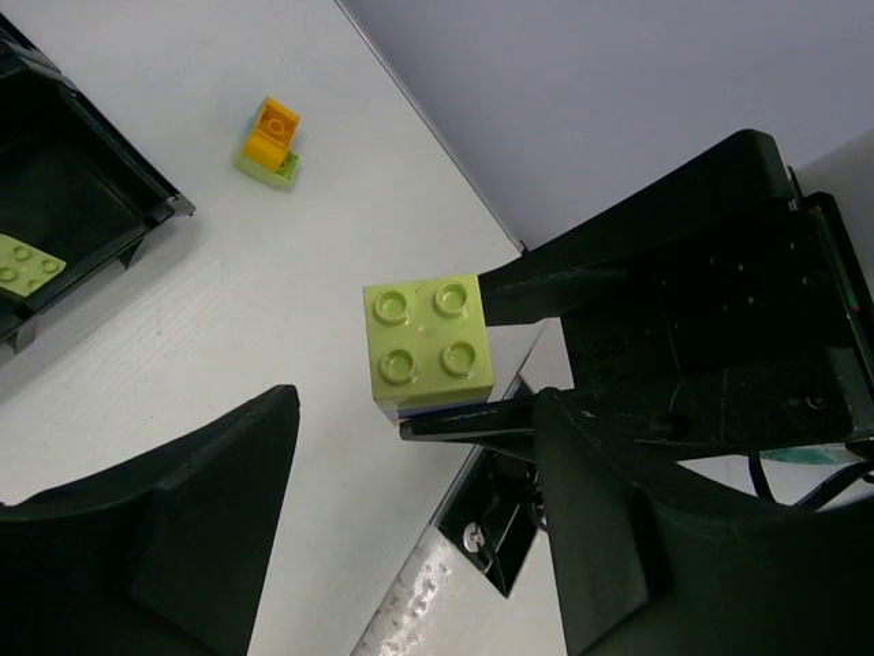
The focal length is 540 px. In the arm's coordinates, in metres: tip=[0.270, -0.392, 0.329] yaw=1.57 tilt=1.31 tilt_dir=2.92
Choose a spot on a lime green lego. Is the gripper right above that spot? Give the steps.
Lime green lego: at (426, 324)
Going straight down, the gripper lands at: (412, 396)
Error right in the picture ≈ -0.006 m (as if seen from straight overhead; perspective puts the point's pixel right of the landing spot)
Error up in the picture ≈ 0.016 m
Picture right, in the arm's axes = (cos(yaw), sin(yaw)) = (cos(1.57), sin(1.57)) = (0.001, 1.000)
Picture up, in the arm's axes = (-sin(yaw), cos(yaw)) = (-1.000, 0.001)
Move = error right * picture right + error up * picture up = -0.006 * (0.001, 1.000) + 0.016 * (-1.000, 0.001) = (-0.016, -0.006) m
Target = tip + move = (0.270, -0.392) + (-0.016, -0.006) = (0.254, -0.398) m
Distance to move = sqrt((-0.016)^2 + (-0.006)^2) = 0.017 m
Lined up (within 0.02 m)? 0.017 < 0.02, so yes
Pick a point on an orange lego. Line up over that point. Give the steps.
Orange lego: at (268, 144)
Going straight down, the gripper lands at: (412, 396)
Error right in the picture ≈ 0.033 m (as if seen from straight overhead; perspective puts the point's pixel left of the landing spot)
Error up in the picture ≈ 0.265 m
Picture right, in the arm's axes = (cos(yaw), sin(yaw)) = (cos(1.57), sin(1.57)) = (0.001, 1.000)
Picture up, in the arm's axes = (-sin(yaw), cos(yaw)) = (-1.000, 0.001)
Move = error right * picture right + error up * picture up = 0.033 * (0.001, 1.000) + 0.265 * (-1.000, 0.001) = (-0.265, 0.033) m
Target = tip + move = (0.270, -0.392) + (-0.265, 0.033) = (0.005, -0.359) m
Distance to move = sqrt((-0.265)^2 + 0.033^2) = 0.267 m
Already lined up (within 0.02 m)? 0.267 >= 0.02, so no
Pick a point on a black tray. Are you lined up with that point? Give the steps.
Black tray: at (83, 198)
Going straight down, the gripper lands at: (412, 396)
Error right in the picture ≈ -0.078 m
Error up in the picture ≈ 0.186 m
Picture right, in the arm's axes = (cos(yaw), sin(yaw)) = (cos(1.57), sin(1.57)) = (0.001, 1.000)
Picture up, in the arm's axes = (-sin(yaw), cos(yaw)) = (-1.000, 0.001)
Move = error right * picture right + error up * picture up = -0.078 * (0.001, 1.000) + 0.186 * (-1.000, 0.001) = (-0.186, -0.078) m
Target = tip + move = (0.270, -0.392) + (-0.186, -0.078) = (0.084, -0.470) m
Distance to move = sqrt((-0.186)^2 + (-0.078)^2) = 0.202 m
Lined up (within 0.02 m)? 0.202 >= 0.02, so no
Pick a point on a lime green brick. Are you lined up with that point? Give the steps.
Lime green brick: at (283, 176)
Going straight down, the gripper lands at: (412, 396)
Error right in the picture ≈ 0.058 m (as if seen from straight overhead; perspective puts the point's pixel left of the landing spot)
Error up in the picture ≈ 0.256 m
Picture right, in the arm's axes = (cos(yaw), sin(yaw)) = (cos(1.57), sin(1.57)) = (0.001, 1.000)
Picture up, in the arm's axes = (-sin(yaw), cos(yaw)) = (-1.000, 0.001)
Move = error right * picture right + error up * picture up = 0.058 * (0.001, 1.000) + 0.256 * (-1.000, 0.001) = (-0.256, 0.058) m
Target = tip + move = (0.270, -0.392) + (-0.256, 0.058) = (0.014, -0.334) m
Distance to move = sqrt((-0.256)^2 + 0.058^2) = 0.262 m
Lined up (within 0.02 m)? 0.262 >= 0.02, so no
